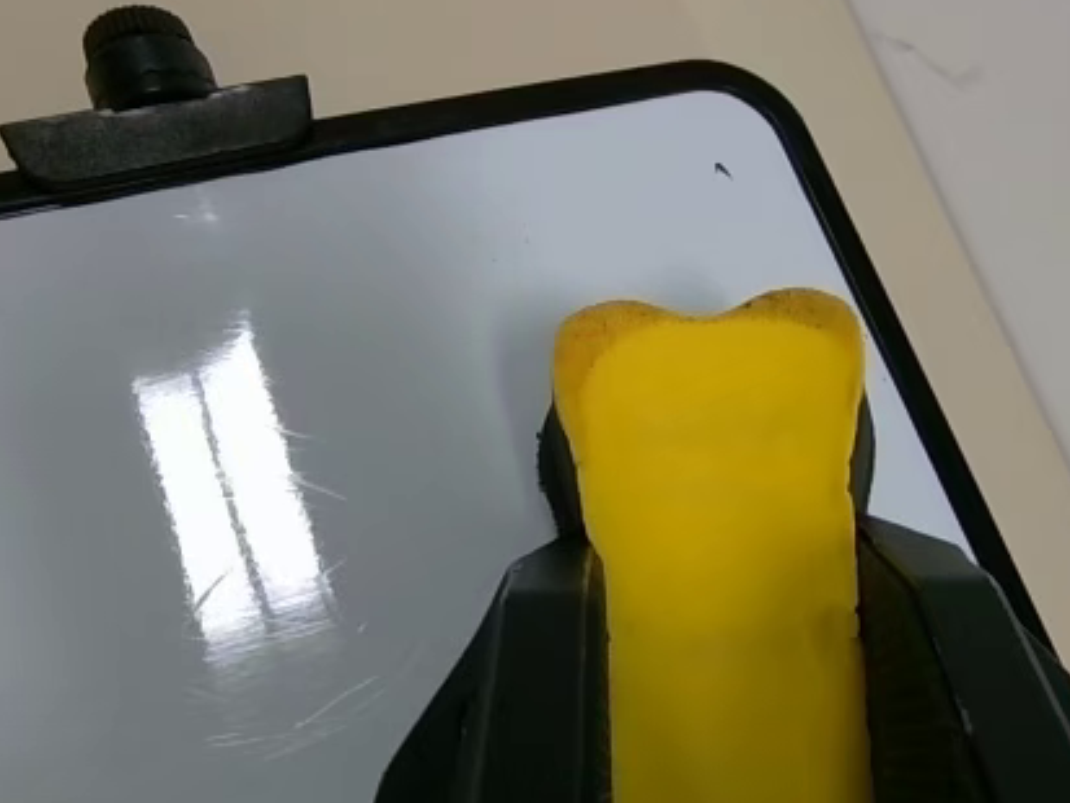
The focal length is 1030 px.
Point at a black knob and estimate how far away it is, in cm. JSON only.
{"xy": [143, 53], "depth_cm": 10.3}
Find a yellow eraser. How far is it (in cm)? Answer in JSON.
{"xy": [726, 677], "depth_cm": 8.9}
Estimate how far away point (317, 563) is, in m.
0.102
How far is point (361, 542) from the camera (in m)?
0.104
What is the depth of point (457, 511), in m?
0.108
